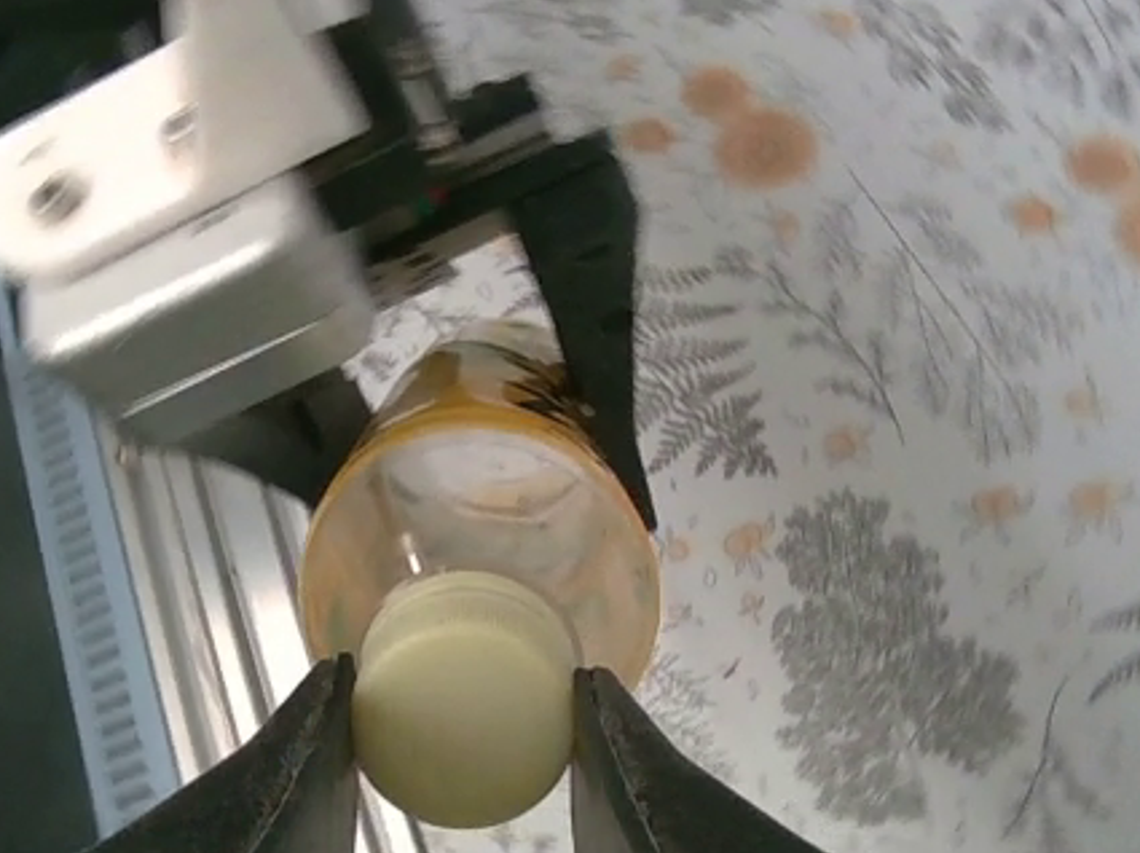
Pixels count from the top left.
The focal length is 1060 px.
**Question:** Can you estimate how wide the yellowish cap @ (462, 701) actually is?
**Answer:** 27 mm.

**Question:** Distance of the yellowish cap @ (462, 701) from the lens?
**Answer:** 129 mm.

